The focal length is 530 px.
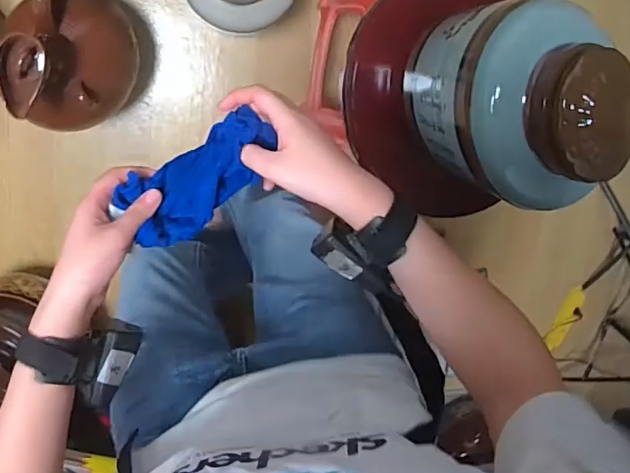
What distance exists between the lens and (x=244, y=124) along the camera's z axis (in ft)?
1.433

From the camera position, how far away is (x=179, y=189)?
408 millimetres

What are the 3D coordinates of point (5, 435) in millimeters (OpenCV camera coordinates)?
(-206, 159, 319)

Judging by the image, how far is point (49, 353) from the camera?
33.2 cm

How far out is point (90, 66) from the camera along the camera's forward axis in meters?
0.864

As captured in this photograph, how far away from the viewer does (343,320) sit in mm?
550

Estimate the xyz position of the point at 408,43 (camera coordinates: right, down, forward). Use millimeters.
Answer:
(146, -256, 706)

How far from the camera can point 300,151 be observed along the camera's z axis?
0.395 meters

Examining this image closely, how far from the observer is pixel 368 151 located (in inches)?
29.44

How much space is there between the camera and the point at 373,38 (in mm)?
732

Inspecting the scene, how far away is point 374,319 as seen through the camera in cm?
55.3
